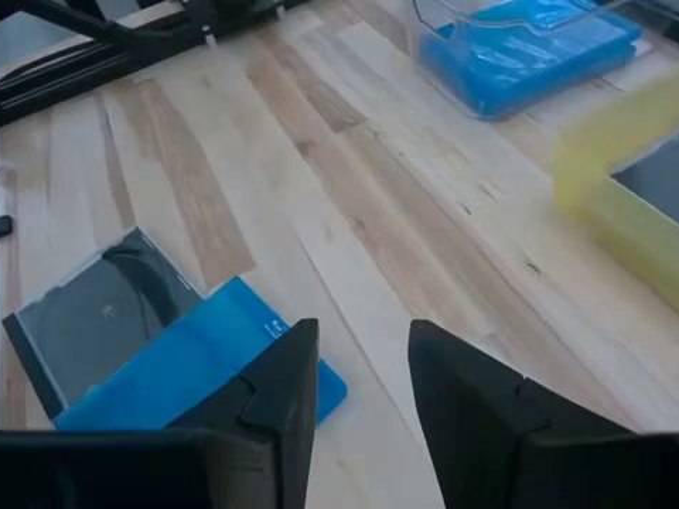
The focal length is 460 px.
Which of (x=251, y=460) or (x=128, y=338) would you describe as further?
(x=128, y=338)

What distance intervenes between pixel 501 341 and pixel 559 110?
0.859 feet

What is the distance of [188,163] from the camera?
0.491m

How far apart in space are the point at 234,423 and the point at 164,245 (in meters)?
0.399

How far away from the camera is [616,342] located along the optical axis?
1.045 ft

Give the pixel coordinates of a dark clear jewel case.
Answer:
(99, 306)

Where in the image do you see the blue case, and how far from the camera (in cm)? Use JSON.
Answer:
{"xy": [173, 382], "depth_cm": 33.6}

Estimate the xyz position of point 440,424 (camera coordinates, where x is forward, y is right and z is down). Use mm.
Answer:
(86, 19, 32)

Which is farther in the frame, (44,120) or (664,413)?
(44,120)

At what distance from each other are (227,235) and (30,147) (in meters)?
0.330

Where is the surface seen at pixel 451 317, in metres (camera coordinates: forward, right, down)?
(0.345, 0.083, 0.047)

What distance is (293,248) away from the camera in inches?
15.91

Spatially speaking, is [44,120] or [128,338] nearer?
[128,338]

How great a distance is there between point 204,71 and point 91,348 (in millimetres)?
393

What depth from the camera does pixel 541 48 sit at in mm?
466

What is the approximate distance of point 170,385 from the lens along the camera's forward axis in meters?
0.335

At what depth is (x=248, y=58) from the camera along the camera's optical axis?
0.599 meters

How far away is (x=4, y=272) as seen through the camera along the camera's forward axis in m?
0.435

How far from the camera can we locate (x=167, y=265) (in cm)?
40.8
